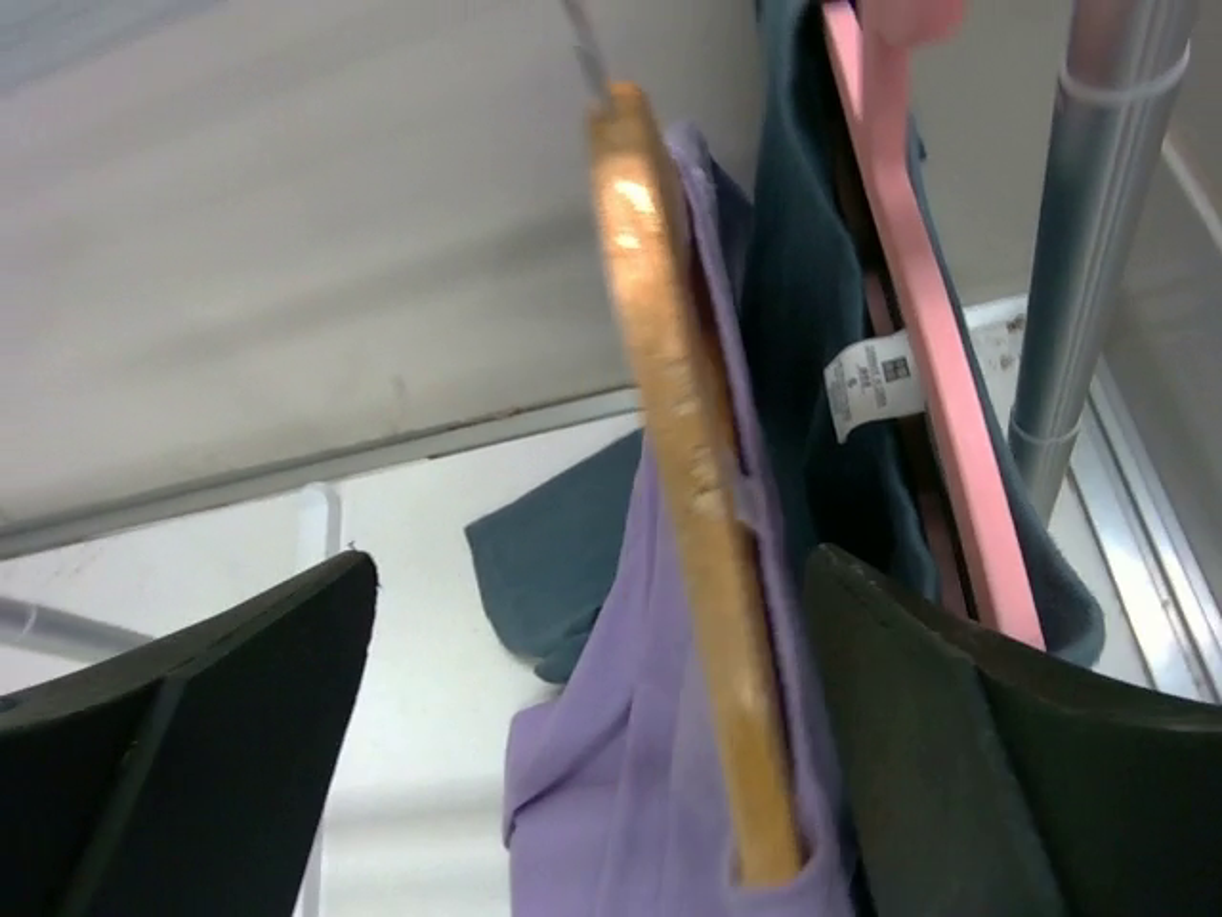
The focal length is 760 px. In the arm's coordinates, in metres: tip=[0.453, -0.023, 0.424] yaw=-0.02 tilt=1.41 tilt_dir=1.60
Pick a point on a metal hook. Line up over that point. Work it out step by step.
Metal hook: pixel (587, 48)
Going straight down, the gripper lands at: (803, 795)
Offset right in the picture ≈ -0.038 m
Offset up in the picture ≈ 0.343 m
Picture right, in the arm's axes = (cos(yaw), sin(yaw)) = (cos(-0.02), sin(-0.02)) = (1.000, -0.020)
Picture up, in the arm's axes = (-sin(yaw), cos(yaw)) = (0.020, 1.000)
Move = offset right * picture right + offset up * picture up = -0.038 * (1.000, -0.020) + 0.343 * (0.020, 1.000) = (-0.031, 0.344) m
New position = tip + move = (0.453, -0.023) + (-0.031, 0.344) = (0.422, 0.321) m
Distance to move = sqrt((-0.031)^2 + 0.344^2) = 0.345 m
Already lined up (within 0.02 m)? 0.345 >= 0.02, so no
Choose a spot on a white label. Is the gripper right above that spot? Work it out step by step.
White label: pixel (871, 381)
Going straight down, the gripper lands at: (803, 795)
Offset right in the picture ≈ 0.064 m
Offset up in the picture ≈ 0.068 m
Picture right, in the arm's axes = (cos(yaw), sin(yaw)) = (cos(-0.02), sin(-0.02)) = (1.000, -0.020)
Picture up, in the arm's axes = (-sin(yaw), cos(yaw)) = (0.020, 1.000)
Move = offset right * picture right + offset up * picture up = 0.064 * (1.000, -0.020) + 0.068 * (0.020, 1.000) = (0.065, 0.067) m
New position = tip + move = (0.453, -0.023) + (0.065, 0.067) = (0.518, 0.044) m
Distance to move = sqrt(0.065^2 + 0.067^2) = 0.093 m
Lined up (within 0.02 m)? 0.093 >= 0.02, so no
